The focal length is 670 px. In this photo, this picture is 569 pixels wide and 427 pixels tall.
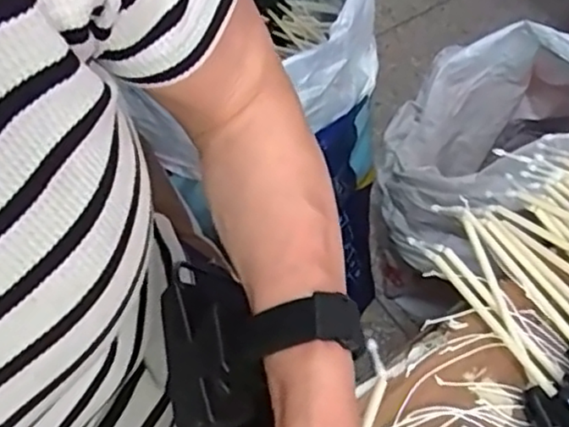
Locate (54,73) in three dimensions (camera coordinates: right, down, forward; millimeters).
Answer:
(-68, -42, 207)

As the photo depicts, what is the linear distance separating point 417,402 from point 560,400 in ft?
0.281

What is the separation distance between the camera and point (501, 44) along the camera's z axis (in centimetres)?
77.8

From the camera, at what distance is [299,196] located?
0.328 metres

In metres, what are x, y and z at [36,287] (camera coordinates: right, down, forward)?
(-0.080, 0.024, 0.228)

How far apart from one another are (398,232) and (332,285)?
0.612 metres

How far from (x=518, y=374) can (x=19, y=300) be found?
31.6cm

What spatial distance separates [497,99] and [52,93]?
0.775 m

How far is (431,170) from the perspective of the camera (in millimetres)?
854

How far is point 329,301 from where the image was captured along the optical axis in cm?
30.6

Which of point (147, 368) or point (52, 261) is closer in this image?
point (52, 261)

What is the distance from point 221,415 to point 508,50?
0.655 meters

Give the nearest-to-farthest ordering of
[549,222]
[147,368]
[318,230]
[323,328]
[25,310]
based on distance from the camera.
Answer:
1. [25,310]
2. [323,328]
3. [318,230]
4. [147,368]
5. [549,222]

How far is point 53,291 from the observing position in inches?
9.28

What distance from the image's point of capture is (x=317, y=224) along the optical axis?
328mm

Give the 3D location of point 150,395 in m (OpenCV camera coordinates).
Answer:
(-0.074, 0.102, 0.388)

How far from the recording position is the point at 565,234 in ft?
1.461

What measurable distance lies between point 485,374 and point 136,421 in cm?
21.4

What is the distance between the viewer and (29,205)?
21.7cm

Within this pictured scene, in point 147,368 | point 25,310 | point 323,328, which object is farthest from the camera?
point 147,368

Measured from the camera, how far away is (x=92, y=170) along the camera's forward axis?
24.1 cm

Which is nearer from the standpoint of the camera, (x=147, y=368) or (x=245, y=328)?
(x=245, y=328)
